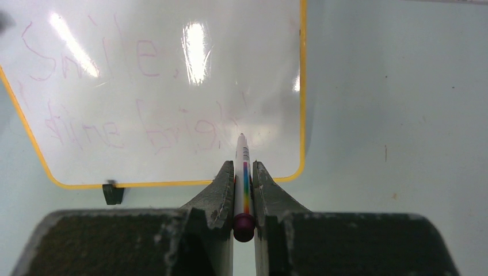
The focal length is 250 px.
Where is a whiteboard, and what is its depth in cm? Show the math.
Pixel: (161, 85)
Opposite edges: (8, 93), (304, 93)
Span in pixels = 304 - 8 = 296 px
Real span ≈ 34.9 cm
Depth = focal length * real span / span in pixels = 250 * 34.9 / 296 = 29.5 cm
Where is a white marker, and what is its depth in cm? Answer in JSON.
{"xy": [242, 167], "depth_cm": 13.3}
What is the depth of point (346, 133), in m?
0.36
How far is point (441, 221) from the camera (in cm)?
30.3
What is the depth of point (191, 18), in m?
0.25
